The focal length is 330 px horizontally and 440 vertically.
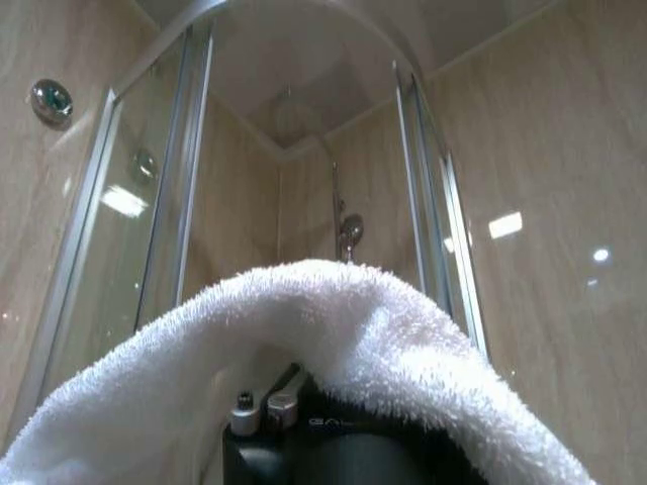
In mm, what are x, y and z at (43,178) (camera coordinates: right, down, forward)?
(-753, -131, 863)

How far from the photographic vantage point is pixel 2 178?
796 mm

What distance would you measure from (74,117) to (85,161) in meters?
0.102

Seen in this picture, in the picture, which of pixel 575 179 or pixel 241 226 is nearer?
pixel 575 179

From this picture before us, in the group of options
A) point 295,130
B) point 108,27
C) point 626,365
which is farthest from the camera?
point 295,130

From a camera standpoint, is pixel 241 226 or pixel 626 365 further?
pixel 241 226

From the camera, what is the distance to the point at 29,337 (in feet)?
2.570

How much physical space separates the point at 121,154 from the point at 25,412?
1.851 feet

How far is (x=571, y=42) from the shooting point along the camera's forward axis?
113.9 cm

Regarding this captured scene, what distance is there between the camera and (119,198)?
0.964 m

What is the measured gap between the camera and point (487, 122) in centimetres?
122.9

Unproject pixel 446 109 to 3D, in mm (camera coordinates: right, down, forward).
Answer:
(481, -413, 1335)

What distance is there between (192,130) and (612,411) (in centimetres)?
114.9

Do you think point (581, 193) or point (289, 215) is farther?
point (289, 215)

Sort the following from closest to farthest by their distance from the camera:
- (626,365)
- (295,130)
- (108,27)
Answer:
(626,365)
(108,27)
(295,130)

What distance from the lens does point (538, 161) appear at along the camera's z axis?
1090 millimetres

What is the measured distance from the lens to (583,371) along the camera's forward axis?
0.876 m

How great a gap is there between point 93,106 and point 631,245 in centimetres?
160.2

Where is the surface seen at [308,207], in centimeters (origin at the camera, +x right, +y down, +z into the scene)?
(-9.0, -13.1, 154.0)

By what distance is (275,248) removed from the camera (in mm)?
1546

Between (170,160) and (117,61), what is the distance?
2.114 feet

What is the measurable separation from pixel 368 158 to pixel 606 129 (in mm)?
789

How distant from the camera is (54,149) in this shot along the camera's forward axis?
2.943 feet
